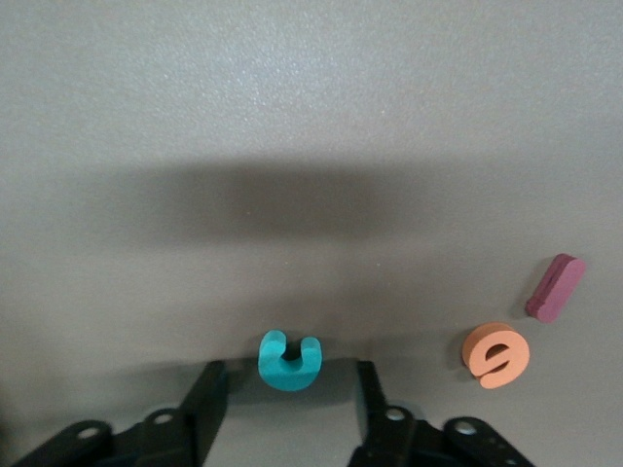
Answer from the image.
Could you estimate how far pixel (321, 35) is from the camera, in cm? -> 12.3
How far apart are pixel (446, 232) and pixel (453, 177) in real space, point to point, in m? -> 0.021
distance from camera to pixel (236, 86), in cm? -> 12.5
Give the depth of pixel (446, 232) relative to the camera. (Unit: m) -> 0.143
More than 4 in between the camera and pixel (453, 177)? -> Yes.
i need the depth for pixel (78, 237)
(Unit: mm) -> 134
